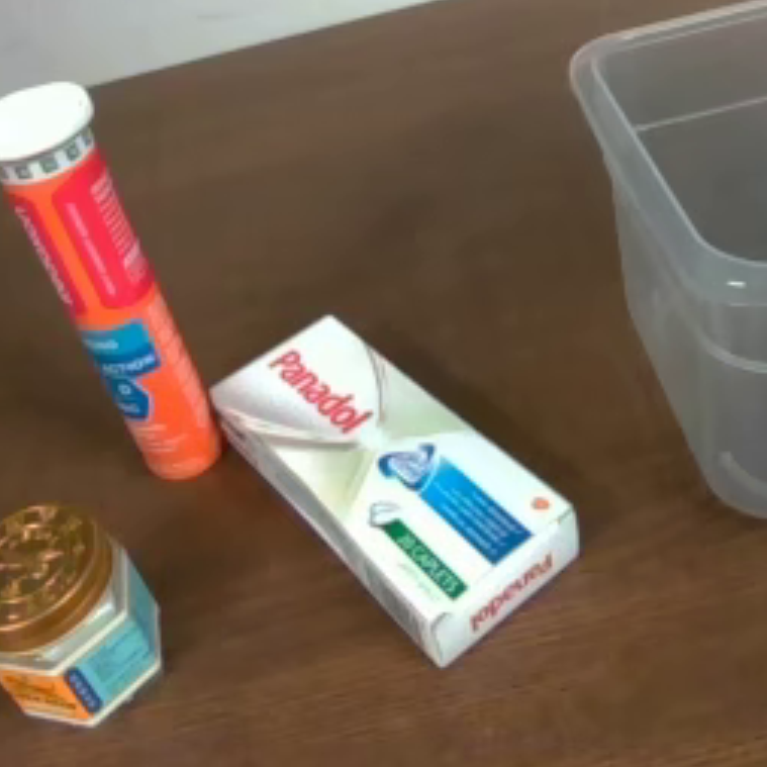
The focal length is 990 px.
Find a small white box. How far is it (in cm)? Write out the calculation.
Pixel: (447, 525)
Opposite edges: (324, 537), (455, 416)
Span in pixels = √((455 - 324)² + (537 - 416)²) = 178 px
Actual span ≈ 5.2 cm
Depth = focal length · actual span / span in pixels = 990 · 5.2 / 178 = 28.9 cm
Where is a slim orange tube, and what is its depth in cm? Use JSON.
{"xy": [28, 134], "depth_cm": 25.5}
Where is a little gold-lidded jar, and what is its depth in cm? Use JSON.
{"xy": [56, 601], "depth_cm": 24.3}
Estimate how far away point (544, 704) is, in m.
0.25
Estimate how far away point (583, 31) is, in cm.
53.6
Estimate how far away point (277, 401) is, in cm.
31.4
